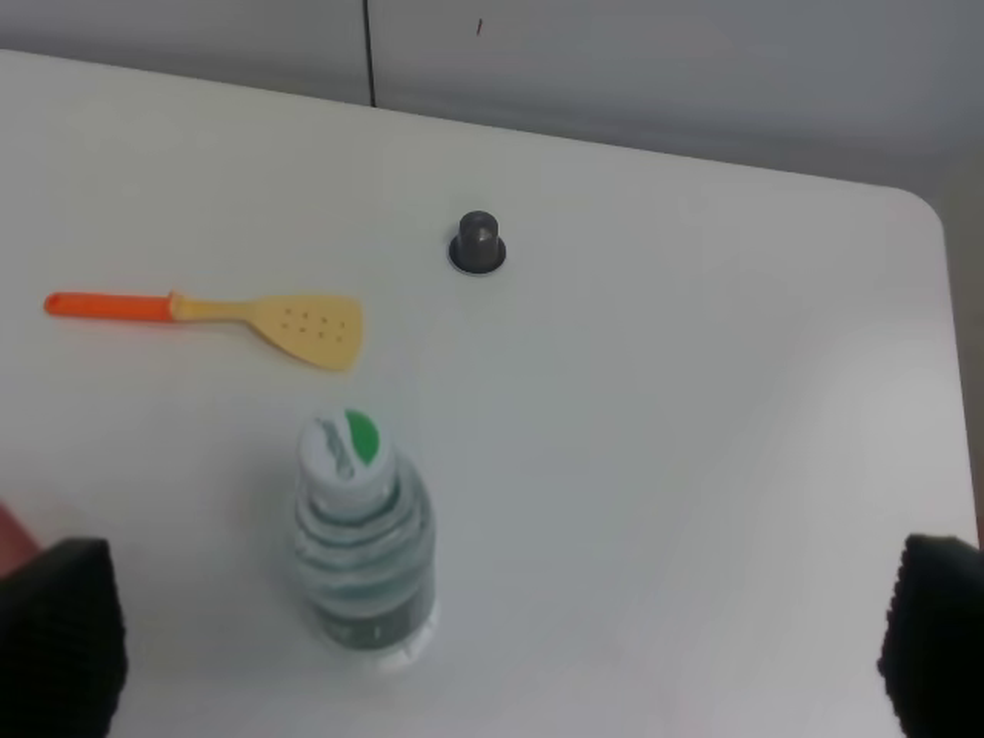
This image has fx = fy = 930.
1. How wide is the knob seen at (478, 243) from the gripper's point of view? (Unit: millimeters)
It's about 34 millimeters across.
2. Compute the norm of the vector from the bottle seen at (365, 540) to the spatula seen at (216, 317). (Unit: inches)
~9.4 inches
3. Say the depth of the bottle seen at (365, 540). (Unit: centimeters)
33.5 centimeters or so.
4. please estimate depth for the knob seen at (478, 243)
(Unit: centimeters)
55.1 centimeters, roughly.
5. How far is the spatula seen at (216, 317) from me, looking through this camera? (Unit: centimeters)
52.7 centimeters.
